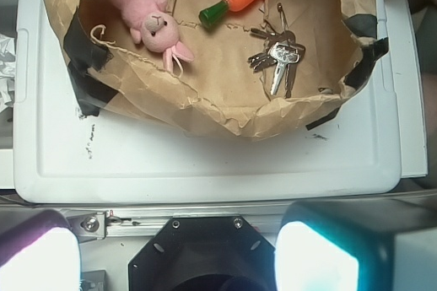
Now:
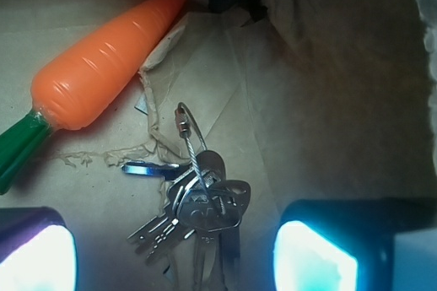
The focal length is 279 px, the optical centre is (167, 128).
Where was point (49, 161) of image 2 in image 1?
[221, 24]
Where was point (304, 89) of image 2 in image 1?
[340, 7]
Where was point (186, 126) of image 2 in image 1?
[281, 19]
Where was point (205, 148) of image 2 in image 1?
[288, 29]
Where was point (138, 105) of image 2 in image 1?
[260, 8]
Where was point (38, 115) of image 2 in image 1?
[226, 0]
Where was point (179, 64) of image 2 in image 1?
out of view
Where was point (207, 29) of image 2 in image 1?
out of view
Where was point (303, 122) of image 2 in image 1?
[337, 22]
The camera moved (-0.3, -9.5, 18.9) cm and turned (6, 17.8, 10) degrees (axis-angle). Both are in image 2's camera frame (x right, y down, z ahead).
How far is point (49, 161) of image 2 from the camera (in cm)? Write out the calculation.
In image 1: (221, 24)
Lens distortion: small
Corrected for the turn = (221, 24) rotated by (-6, -17.8, -10) degrees = (118, 56)
Shift in y = 56 - 161 = -105 px
Pixels from centre = 56 - 128 = -72 px
Depth = (focal length * move down - pixels from centre * move ahead) / shift = (279 * (-9.5) - (-72) * 18.9) / (-105) = (-2650.5 - (-1360.8)) / (-105) = -1289.7 / (-105) = 12.3 cm
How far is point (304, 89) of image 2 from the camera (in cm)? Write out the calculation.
In image 1: (340, 7)
Lens distortion: too large to triangulate
Depth ≈ 13.0 cm
